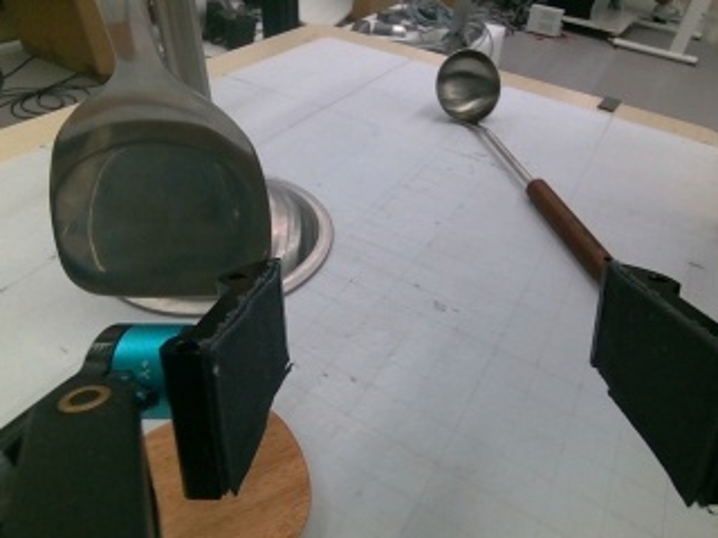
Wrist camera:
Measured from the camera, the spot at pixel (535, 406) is 0.239 meters away.
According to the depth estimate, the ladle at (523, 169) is 0.399 meters from the camera.
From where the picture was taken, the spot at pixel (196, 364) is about 0.071 meters away.
